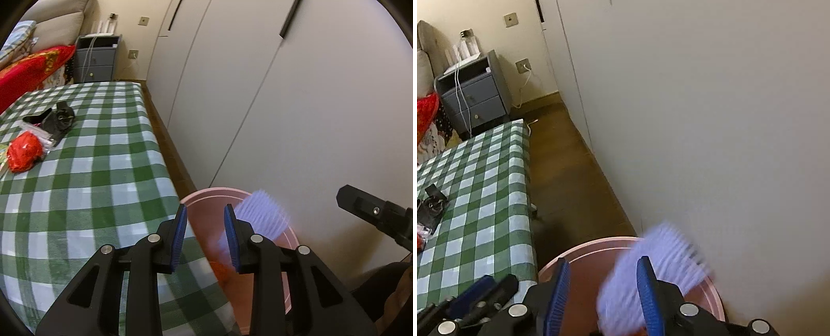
Of the point at (581, 113) and the pink bin at (715, 299), the lower depth value goes to the pink bin at (715, 299).
The distance of the pink bin at (715, 299) from the point at (557, 278) is about 21.7 centimeters.
The actual distance between the point at (692, 177) and the point at (656, 65) is close to 12.1 centimeters.
In camera coordinates, the point at (656, 65) has a depth of 23.6 centimeters.
